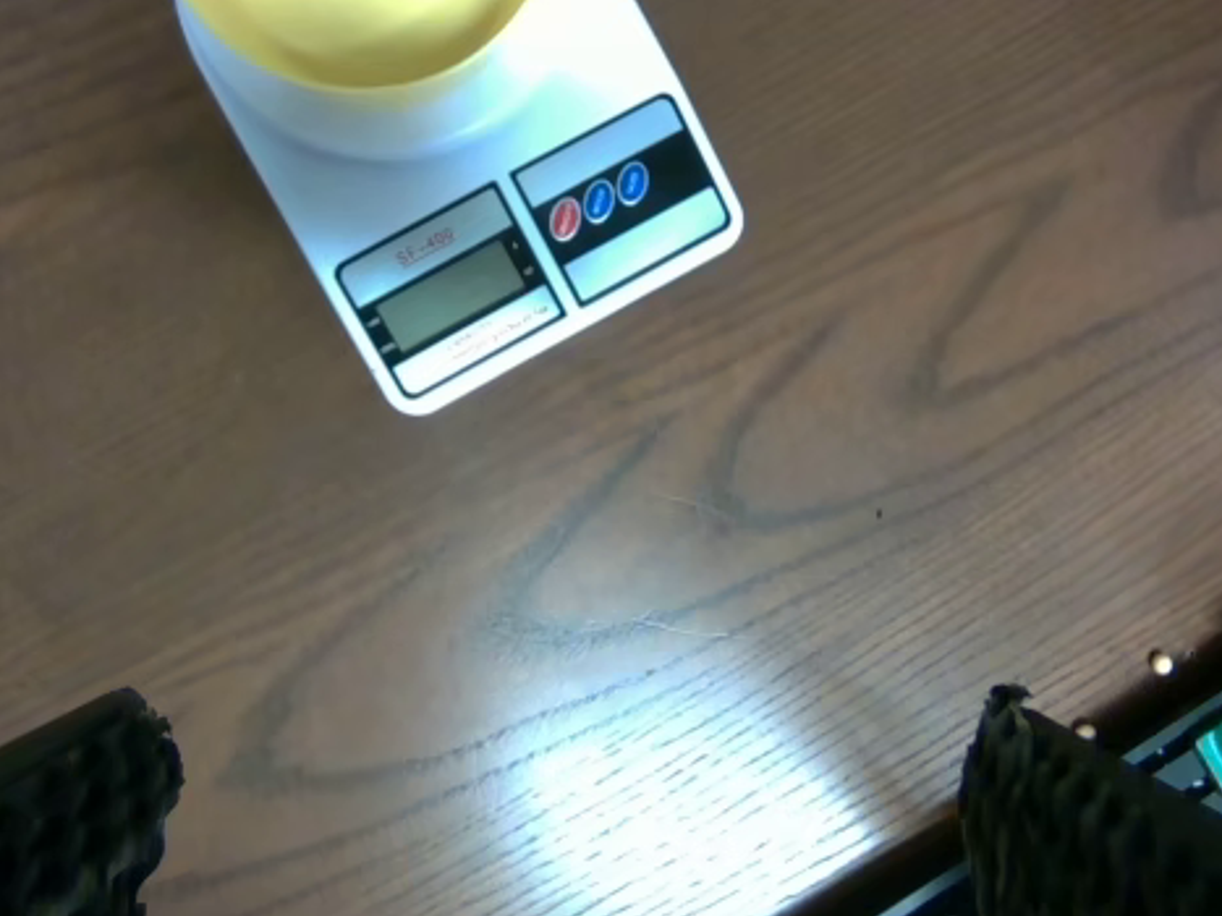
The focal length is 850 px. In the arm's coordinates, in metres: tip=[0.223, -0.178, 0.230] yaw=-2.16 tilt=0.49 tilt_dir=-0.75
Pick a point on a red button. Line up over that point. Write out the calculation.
Red button: at (566, 213)
Spot straight below the gripper: (520, 556)
Error right in the picture ≈ 0.015 m
Error up in the picture ≈ 0.129 m
Picture right, in the arm's axes = (cos(yaw), sin(yaw)) = (cos(-2.16), sin(-2.16)) = (-0.556, -0.831)
Picture up, in the arm's axes = (-sin(yaw), cos(yaw)) = (0.831, -0.556)
Move = error right × picture right + error up × picture up = 0.015 × (-0.556, -0.831) + 0.129 × (0.831, -0.556) = (0.099, -0.084) m
Target = tip + move = (0.223, -0.178) + (0.099, -0.084) = (0.322, -0.262) m
Length of the move = √(0.099² + (-0.084)²) = 0.130 m
Lined up before the move (within 0.02 m)? 0.130 ≥ 0.02, so no
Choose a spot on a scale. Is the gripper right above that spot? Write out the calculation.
Scale: at (485, 231)
Spot straight below the gripper: (520, 556)
Error right in the picture ≈ -0.015 m
Error up in the picture ≈ 0.121 m
Picture right, in the arm's axes = (cos(yaw), sin(yaw)) = (cos(-2.16), sin(-2.16)) = (-0.556, -0.831)
Picture up, in the arm's axes = (-sin(yaw), cos(yaw)) = (0.831, -0.556)
Move = error right × picture right + error up × picture up = -0.015 × (-0.556, -0.831) + 0.121 × (0.831, -0.556) = (0.109, -0.055) m
Target = tip + move = (0.223, -0.178) + (0.109, -0.055) = (0.332, -0.233) m
Length of the move = √(0.109² + (-0.055)²) = 0.122 m
Lined up (within 0.02 m)? 0.122 ≥ 0.02, so no
